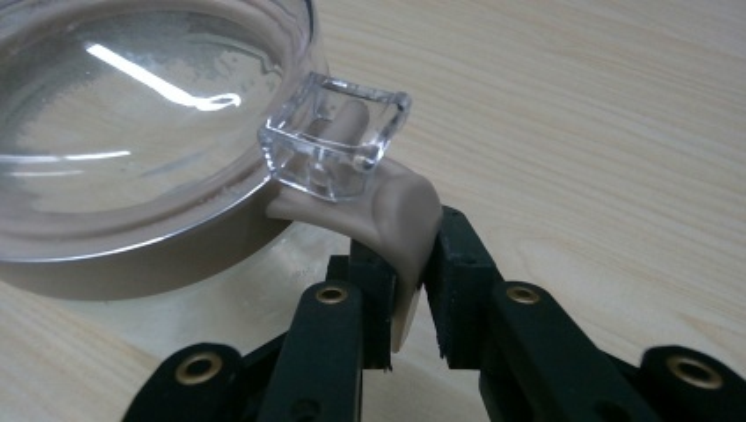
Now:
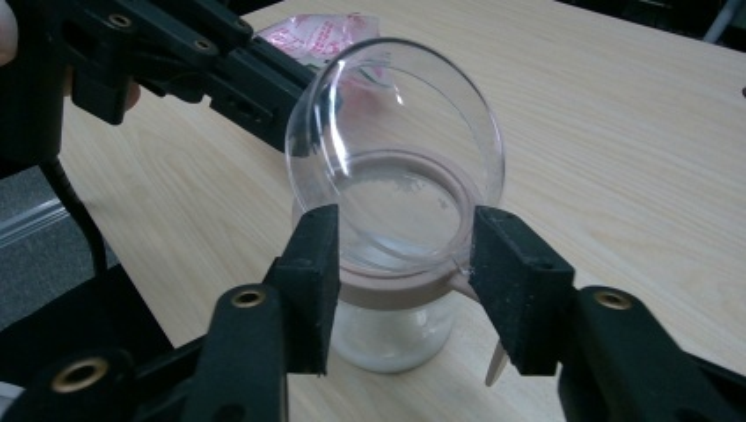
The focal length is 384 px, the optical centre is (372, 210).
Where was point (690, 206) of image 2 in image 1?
[462, 125]
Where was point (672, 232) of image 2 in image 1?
[438, 167]
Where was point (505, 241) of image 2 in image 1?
on the gripper
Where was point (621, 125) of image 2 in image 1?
[387, 27]
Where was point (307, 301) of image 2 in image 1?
on the gripper
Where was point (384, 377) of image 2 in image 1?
out of view
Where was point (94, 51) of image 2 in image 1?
out of view
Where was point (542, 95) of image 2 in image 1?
out of view
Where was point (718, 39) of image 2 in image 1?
out of view
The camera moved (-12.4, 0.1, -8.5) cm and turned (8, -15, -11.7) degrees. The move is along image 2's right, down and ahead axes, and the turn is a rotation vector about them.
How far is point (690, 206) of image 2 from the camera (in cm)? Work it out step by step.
Match in image 1: (462, 125)
Lens distortion: small
Corrected for the turn = (462, 125) rotated by (-8, 15, 11.7) degrees = (586, 206)
Shift in x = 586 - 690 = -104 px
Pixels from centre = 586 - 372 = 214 px
Depth = (focal length * move right - pixels from centre * move ahead) / shift = (384 * (-12.4) - 214 * (-8.5)) / (-104) = (-4761.6 - (-1819)) / (-104) = -2942.6 / (-104) = 28.3 cm
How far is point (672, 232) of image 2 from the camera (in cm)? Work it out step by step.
Match in image 1: (438, 167)
Lens distortion: small
Corrected for the turn = (438, 167) rotated by (-8, 15, 11.7) degrees = (551, 246)
Shift in x = 551 - 672 = -121 px
Pixels from centre = 551 - 372 = 179 px
Depth = (focal length * move right - pixels from centre * move ahead) / shift = (384 * (-12.4) - 179 * (-8.5)) / (-121) = (-4761.6 - (-1521.5)) / (-121) = -3240.1 / (-121) = 26.8 cm
